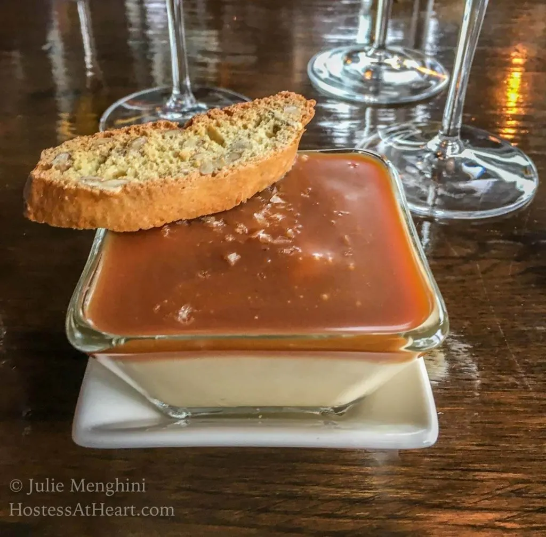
Prompt: Tell me the distance between the camera and the white square plate at pixel column 353, row 429.
Response: Approximately 0.21 m

Prompt: The biscotti slice at pixel column 168, row 166 — how wide is it in reality?
Response: Approximately 0.03 m

Prompt: Please tell me how long the biscotti slice at pixel column 168, row 166 is.
Response: Approximately 0.08 m

Prompt: hey which is further back, the biscotti slice at pixel column 168, row 166 or the glass dessert cup at pixel column 265, row 352
Response: The biscotti slice

